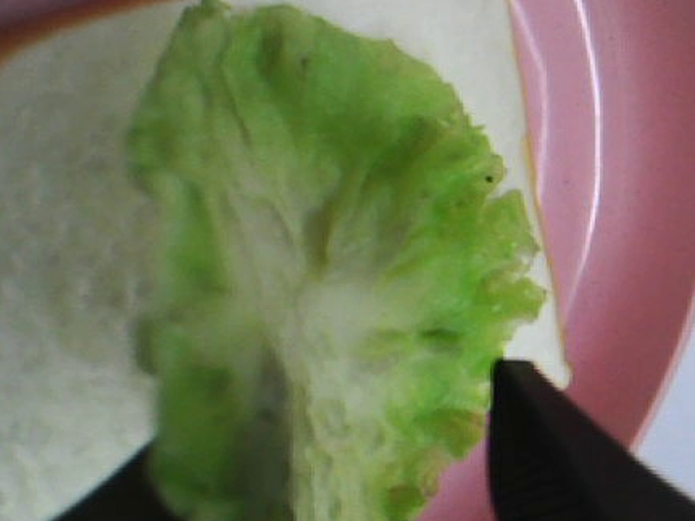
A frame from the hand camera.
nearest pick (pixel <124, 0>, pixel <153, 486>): Pixel <153, 486>.
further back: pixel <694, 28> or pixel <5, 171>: Pixel <694, 28>.
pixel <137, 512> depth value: 0.081 meters.
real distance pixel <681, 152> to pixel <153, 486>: 0.144 meters.
